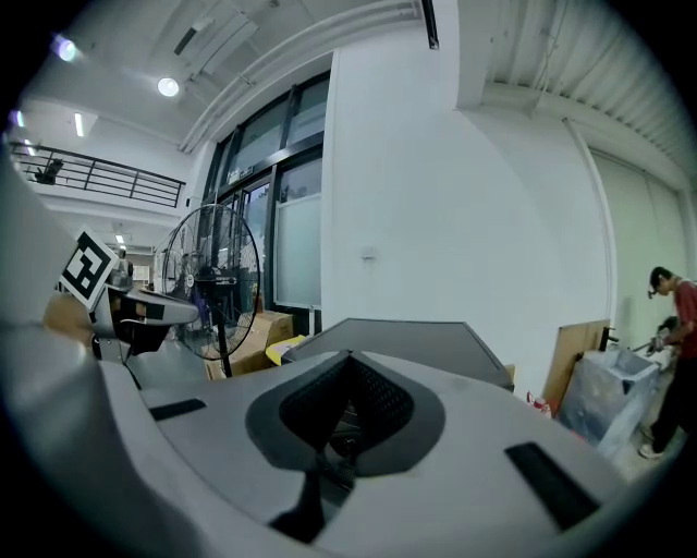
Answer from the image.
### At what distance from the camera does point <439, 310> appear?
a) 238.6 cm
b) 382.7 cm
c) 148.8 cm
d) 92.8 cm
d

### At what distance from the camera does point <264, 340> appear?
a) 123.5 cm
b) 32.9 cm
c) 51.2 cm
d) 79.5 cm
a

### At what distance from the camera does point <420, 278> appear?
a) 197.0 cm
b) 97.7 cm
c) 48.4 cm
b

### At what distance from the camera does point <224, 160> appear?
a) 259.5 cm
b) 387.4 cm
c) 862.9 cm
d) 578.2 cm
a

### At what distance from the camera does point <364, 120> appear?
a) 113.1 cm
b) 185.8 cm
a

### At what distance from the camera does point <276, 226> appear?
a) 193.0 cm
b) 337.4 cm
a

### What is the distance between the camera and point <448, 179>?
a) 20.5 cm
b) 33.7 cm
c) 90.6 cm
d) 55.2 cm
c

